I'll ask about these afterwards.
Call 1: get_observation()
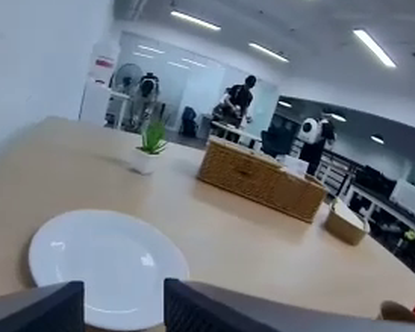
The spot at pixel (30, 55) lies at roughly 44.6 centimetres from the camera.
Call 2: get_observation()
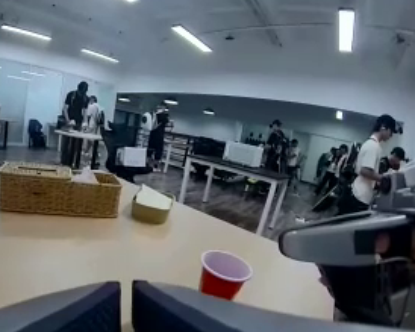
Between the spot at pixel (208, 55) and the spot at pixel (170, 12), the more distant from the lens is the spot at pixel (208, 55).
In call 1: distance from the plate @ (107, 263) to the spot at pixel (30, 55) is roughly 59.2 centimetres
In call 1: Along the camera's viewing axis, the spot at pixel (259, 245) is 36.5 centimetres out.
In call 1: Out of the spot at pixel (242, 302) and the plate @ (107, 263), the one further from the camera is the plate @ (107, 263).
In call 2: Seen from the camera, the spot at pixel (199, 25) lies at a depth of 433.3 centimetres.
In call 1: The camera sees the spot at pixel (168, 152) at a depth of 71.2 centimetres.
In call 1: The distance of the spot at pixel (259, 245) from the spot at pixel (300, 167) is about 26.2 centimetres.
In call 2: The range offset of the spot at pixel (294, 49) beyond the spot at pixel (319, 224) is 438.0 centimetres.
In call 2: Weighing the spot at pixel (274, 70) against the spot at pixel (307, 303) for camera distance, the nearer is the spot at pixel (307, 303).
